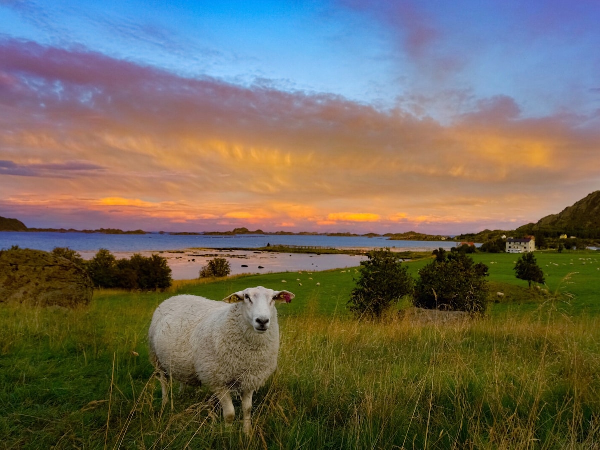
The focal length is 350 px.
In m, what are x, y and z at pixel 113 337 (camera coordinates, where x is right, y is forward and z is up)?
(-3.38, 6.43, -2.04)

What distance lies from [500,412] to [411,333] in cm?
424

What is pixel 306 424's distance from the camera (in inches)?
134

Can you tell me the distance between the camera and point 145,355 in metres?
5.93

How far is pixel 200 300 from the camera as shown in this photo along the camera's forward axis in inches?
214

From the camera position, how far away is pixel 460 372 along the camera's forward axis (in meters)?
4.79

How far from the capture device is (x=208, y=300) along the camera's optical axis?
555cm

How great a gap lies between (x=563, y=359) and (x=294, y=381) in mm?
4334

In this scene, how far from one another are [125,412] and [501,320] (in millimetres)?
10787

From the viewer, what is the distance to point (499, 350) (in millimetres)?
6824

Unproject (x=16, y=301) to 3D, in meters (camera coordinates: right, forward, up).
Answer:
(-9.10, 11.37, -2.46)

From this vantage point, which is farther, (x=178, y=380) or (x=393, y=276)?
(x=393, y=276)

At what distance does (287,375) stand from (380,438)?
166 cm

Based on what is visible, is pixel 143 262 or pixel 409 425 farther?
pixel 143 262

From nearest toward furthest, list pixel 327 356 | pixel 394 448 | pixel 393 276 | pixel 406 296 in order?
pixel 394 448
pixel 327 356
pixel 393 276
pixel 406 296

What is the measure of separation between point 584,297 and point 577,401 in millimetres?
18256

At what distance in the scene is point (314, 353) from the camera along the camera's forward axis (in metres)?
5.66

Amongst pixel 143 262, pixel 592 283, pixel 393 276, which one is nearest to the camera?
pixel 393 276

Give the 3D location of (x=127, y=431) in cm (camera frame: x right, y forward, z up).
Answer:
(-163, 334, -195)

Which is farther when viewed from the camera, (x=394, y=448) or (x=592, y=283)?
(x=592, y=283)

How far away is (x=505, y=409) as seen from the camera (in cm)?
377

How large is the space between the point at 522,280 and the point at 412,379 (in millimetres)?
25094

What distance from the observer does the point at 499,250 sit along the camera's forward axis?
6631 centimetres
